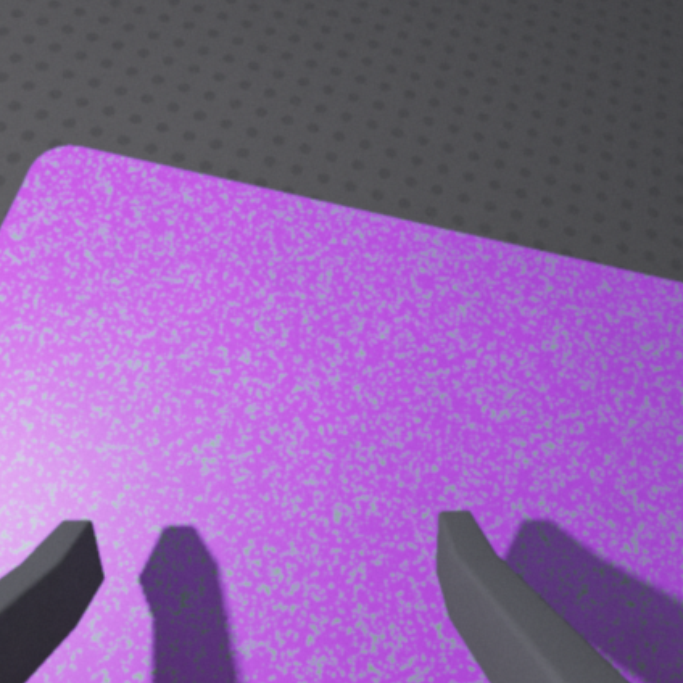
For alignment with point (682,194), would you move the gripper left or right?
Right.

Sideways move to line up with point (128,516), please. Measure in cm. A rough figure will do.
5 cm left.

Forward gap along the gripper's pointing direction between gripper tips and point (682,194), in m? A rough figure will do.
About 0.15 m.

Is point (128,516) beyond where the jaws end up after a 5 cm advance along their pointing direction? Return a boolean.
False

